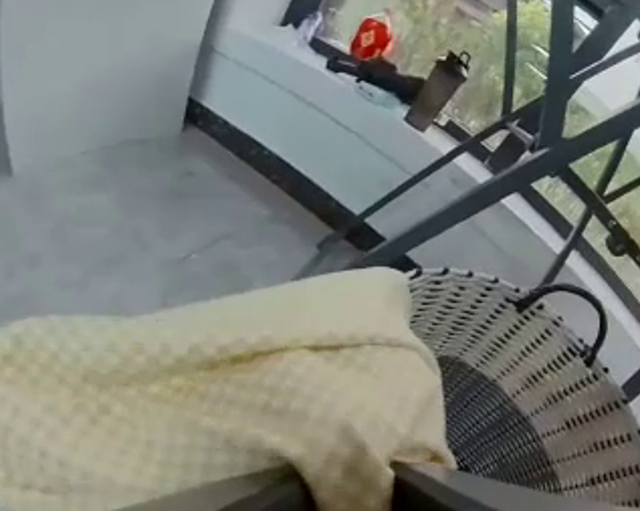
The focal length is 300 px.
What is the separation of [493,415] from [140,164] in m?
1.067

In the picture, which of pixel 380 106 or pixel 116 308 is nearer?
pixel 116 308

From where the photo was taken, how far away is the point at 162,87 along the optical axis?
90.7cm

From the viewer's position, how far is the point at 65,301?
0.493 m

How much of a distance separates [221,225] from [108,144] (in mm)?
483

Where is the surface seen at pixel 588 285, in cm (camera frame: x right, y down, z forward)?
(67.5, 4.6, 61.0)

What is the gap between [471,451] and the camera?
0.390 meters

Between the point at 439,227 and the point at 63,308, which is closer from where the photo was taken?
the point at 439,227

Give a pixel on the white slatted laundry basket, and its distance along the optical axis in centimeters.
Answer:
(552, 390), 30.9 centimeters

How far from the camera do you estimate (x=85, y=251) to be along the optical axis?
58.9 cm

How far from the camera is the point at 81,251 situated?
0.585 metres

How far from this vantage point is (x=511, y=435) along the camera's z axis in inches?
13.65

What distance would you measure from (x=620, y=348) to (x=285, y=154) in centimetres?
115.0

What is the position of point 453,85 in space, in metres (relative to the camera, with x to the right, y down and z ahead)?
(0.323, -0.443, 0.713)

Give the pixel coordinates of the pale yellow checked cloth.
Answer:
(188, 398)

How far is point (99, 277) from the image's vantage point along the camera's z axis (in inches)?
22.07

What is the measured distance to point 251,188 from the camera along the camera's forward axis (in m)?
0.992

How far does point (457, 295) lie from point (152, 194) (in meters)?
0.798

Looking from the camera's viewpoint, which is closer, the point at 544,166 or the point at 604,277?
the point at 544,166
